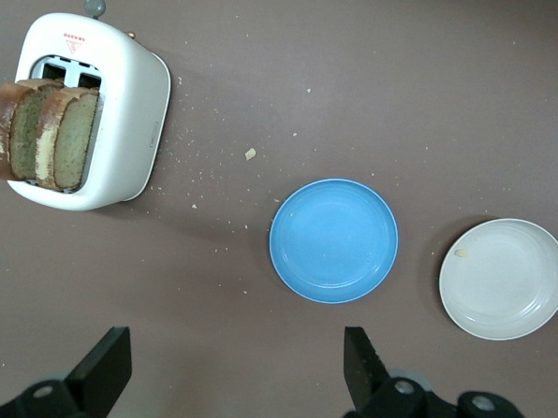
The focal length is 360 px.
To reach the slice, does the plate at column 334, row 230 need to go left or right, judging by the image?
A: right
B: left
B

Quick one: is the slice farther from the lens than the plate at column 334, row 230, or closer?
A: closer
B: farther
A

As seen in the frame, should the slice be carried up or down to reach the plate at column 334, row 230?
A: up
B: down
B

